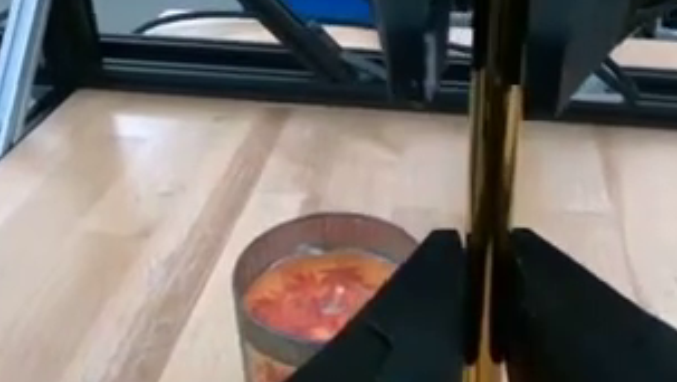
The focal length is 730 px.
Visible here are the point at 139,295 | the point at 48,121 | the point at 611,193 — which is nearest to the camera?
the point at 139,295

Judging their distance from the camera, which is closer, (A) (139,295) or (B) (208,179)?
(A) (139,295)

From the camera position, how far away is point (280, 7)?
54.8cm

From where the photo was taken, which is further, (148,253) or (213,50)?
(213,50)

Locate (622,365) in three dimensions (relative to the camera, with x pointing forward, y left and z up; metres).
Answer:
(0.064, -0.026, -0.016)

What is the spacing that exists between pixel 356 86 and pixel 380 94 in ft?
0.068

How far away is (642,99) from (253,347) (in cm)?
40.6

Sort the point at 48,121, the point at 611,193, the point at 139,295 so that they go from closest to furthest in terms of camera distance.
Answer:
1. the point at 139,295
2. the point at 611,193
3. the point at 48,121

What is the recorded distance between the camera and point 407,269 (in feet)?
0.297

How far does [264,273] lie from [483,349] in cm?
19.7

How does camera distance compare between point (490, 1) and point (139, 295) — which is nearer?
point (490, 1)

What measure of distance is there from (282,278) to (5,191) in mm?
282

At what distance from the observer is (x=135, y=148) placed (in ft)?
1.750

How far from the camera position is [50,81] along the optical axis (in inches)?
23.84

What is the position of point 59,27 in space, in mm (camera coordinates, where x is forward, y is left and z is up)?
(584, 219, 130)

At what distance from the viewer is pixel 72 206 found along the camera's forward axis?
1.563 ft

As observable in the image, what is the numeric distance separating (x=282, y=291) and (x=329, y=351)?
0.218 meters

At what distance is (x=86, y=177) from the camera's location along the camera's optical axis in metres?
0.504

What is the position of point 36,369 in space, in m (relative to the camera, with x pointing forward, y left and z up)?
(0.364, 0.141, -0.084)

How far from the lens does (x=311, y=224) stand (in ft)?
1.023

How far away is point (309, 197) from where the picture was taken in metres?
0.475

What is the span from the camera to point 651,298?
385 mm

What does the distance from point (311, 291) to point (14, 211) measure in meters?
0.267
